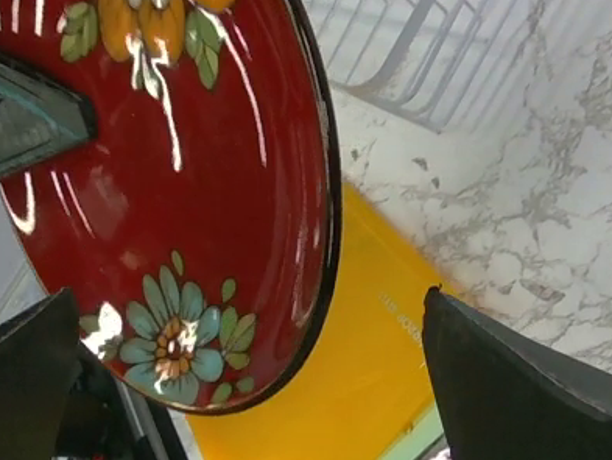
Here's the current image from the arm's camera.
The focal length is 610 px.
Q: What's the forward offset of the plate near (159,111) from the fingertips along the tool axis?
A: 2.0 inches.
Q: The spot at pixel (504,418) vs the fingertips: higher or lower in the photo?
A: Lower.
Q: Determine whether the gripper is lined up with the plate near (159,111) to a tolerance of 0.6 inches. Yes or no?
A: No.
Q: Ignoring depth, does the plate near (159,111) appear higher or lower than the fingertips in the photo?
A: Higher.
